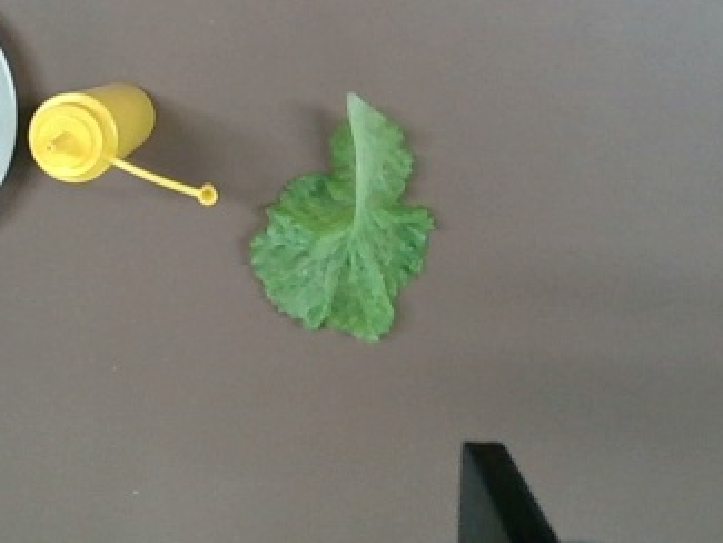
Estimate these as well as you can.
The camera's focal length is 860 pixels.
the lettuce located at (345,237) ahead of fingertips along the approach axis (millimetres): 410
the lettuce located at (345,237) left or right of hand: right
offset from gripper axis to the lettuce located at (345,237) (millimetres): 64 right, then 47 down
